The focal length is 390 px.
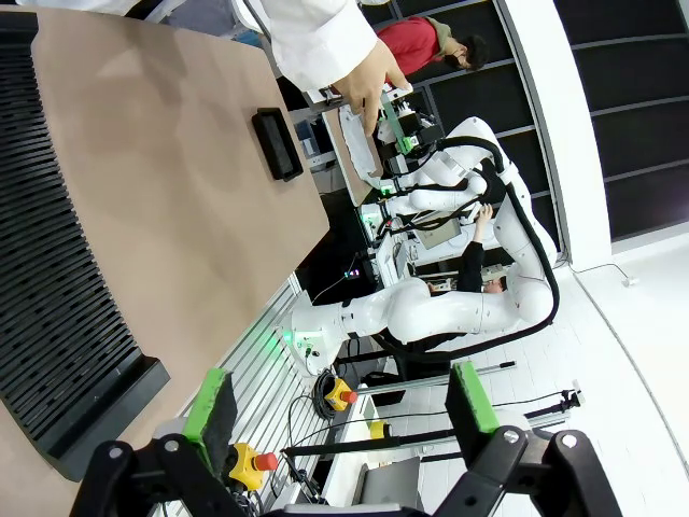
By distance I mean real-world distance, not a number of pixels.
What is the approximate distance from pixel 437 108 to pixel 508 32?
1.346 m

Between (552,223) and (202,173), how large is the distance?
5.173 m

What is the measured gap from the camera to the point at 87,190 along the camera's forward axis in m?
0.405

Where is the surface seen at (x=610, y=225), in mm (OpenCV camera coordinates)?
(3603, -524, 4380)

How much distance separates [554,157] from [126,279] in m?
4.794

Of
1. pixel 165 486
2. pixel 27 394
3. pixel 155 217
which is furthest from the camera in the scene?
pixel 155 217

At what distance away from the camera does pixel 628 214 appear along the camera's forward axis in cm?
425.6

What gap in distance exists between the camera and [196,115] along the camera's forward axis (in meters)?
0.658

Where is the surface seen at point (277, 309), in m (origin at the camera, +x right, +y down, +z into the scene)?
(-0.182, 0.124, 1.058)

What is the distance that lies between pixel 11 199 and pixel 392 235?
2.387m

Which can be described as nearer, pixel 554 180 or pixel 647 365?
pixel 647 365

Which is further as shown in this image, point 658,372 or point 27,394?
point 658,372

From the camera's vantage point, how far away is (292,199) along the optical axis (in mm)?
981

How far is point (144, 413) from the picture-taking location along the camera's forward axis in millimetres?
412

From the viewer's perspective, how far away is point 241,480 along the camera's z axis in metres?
0.658

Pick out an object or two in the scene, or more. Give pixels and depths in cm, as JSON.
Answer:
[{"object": "tray", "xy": [278, 143], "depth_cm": 96.1}]

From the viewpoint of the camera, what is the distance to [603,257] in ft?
14.424

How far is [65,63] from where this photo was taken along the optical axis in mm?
374
